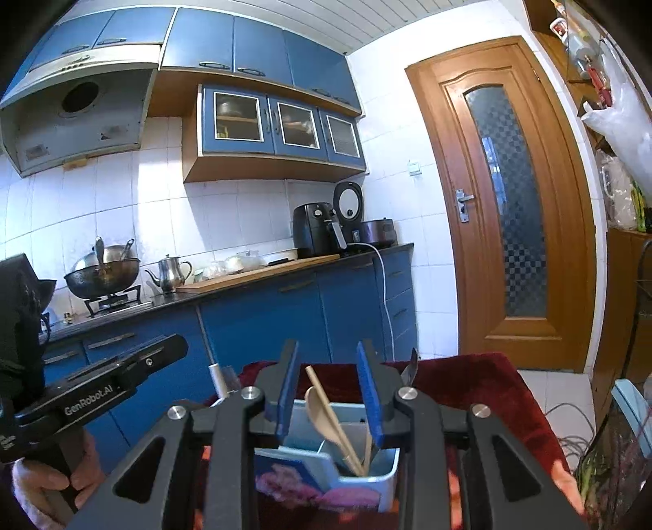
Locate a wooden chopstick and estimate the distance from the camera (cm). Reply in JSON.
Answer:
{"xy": [333, 416], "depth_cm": 20.4}

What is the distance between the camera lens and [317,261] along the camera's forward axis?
3.149ft

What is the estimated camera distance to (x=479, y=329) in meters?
1.234

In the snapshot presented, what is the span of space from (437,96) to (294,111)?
2.744ft

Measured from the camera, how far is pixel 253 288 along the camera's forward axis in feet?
2.563

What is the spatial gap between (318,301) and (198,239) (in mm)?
684

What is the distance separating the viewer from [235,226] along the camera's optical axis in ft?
4.108

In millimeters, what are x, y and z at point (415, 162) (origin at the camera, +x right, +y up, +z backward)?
(531, 727, -1310)

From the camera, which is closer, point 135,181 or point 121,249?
point 121,249

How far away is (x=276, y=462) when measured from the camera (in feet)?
0.528

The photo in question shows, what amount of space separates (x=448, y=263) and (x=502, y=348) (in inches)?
23.57

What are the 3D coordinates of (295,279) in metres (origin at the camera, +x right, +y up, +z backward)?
(-0.111, 0.013, -0.896)

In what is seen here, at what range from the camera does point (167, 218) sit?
39.32 inches

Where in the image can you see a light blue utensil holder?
(346, 473)

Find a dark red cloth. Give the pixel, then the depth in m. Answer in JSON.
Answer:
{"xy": [481, 383], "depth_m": 0.328}

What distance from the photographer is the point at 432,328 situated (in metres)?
1.490

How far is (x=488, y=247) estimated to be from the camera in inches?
43.97

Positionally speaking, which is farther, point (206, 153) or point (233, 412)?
point (206, 153)

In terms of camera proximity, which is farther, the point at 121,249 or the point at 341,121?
the point at 341,121

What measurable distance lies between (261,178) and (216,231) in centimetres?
42.8

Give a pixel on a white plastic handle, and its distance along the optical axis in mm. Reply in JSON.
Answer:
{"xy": [215, 379], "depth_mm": 245}
